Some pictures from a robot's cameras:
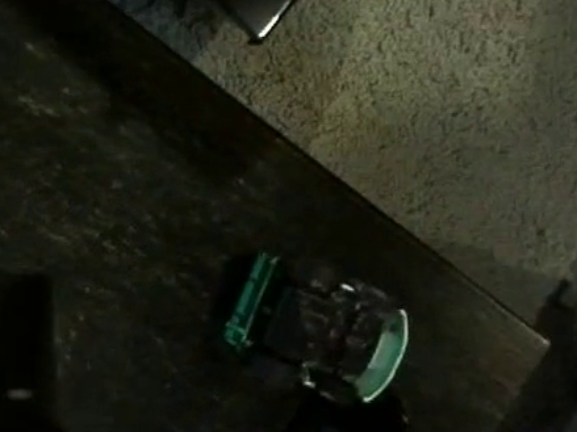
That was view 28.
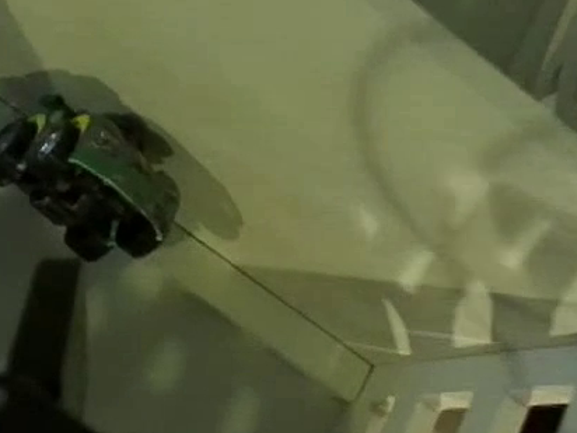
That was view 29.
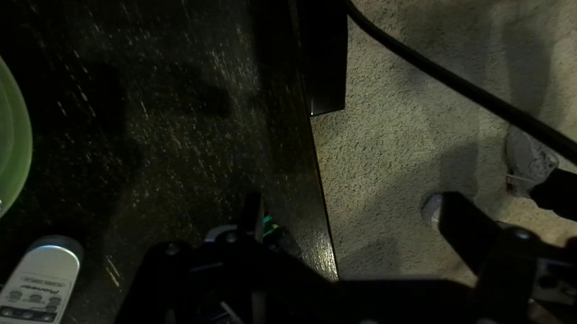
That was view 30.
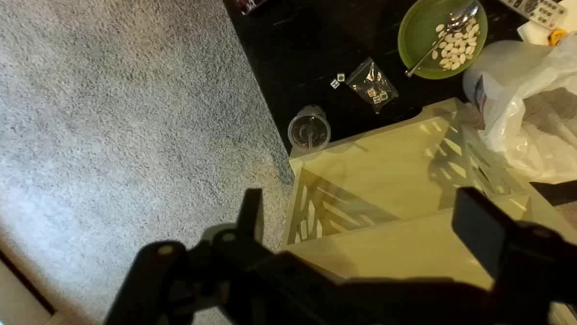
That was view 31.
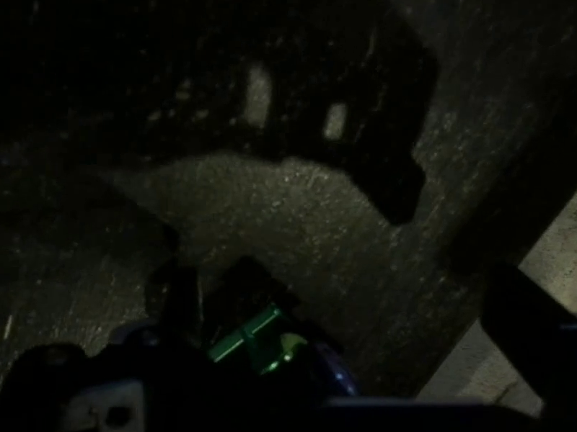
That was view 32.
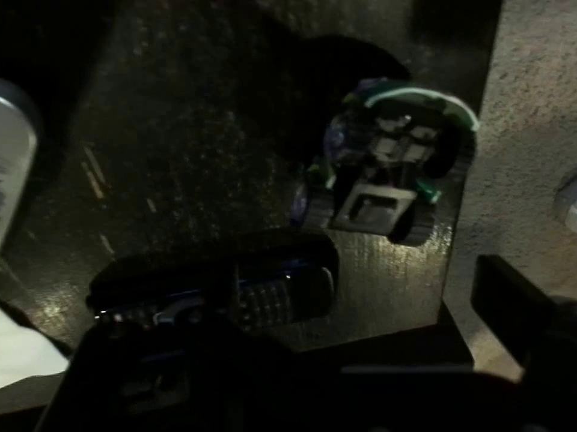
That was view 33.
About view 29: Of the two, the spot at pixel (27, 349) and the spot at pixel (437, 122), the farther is the spot at pixel (437, 122).
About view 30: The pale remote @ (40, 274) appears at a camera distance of 0.23 metres.
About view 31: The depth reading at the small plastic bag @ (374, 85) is 0.85 metres.
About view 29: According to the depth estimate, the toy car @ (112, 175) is 0.38 metres from the camera.
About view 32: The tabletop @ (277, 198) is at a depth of 0.16 metres.
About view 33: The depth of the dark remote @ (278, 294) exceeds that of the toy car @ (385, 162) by 0.07 metres.
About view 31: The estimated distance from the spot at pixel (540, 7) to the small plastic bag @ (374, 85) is 0.36 metres.
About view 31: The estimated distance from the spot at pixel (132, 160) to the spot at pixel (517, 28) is 1.39 metres.
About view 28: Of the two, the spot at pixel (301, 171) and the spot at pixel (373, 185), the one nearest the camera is the spot at pixel (301, 171).
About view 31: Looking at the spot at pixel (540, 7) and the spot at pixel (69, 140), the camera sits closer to the spot at pixel (540, 7).
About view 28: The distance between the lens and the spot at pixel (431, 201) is 1.01 metres.
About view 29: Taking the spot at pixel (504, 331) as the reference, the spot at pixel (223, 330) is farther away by 0.08 metres.
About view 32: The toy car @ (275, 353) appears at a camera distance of 0.18 metres.
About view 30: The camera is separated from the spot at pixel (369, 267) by 0.97 metres.
